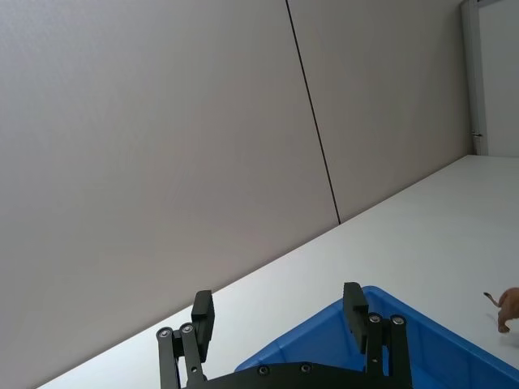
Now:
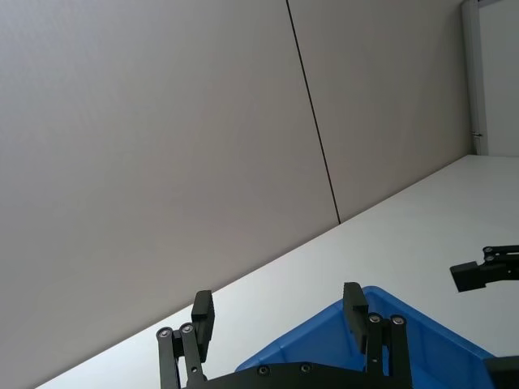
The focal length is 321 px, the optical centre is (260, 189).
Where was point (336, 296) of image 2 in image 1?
[336, 296]
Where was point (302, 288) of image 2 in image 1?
[302, 288]
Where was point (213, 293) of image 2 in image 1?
[213, 293]
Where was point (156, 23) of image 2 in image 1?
[156, 23]
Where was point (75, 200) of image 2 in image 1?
[75, 200]
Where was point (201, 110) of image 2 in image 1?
[201, 111]
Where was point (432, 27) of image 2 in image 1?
[432, 27]
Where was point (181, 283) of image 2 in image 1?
[181, 283]
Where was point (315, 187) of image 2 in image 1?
[314, 187]
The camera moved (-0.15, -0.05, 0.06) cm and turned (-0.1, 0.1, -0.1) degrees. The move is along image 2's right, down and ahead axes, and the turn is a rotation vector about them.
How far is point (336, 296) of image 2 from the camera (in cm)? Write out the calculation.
In image 1: (336, 296)
Lens distortion: small
With the camera's turn undone = (336, 296) rotated by (0.1, -0.1, 0.1) degrees = (335, 295)
Shift in x = 335 - 336 = -1 px, too small to triangulate
Estimated depth ~ 45.3 cm
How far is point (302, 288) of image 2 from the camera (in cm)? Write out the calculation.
In image 1: (302, 288)
Lens distortion: small
With the camera's turn undone = (302, 288) rotated by (0.1, -0.1, 0.1) degrees = (301, 287)
Shift in x = 301 - 302 = -1 px, too small to triangulate
Estimated depth ~ 49.3 cm
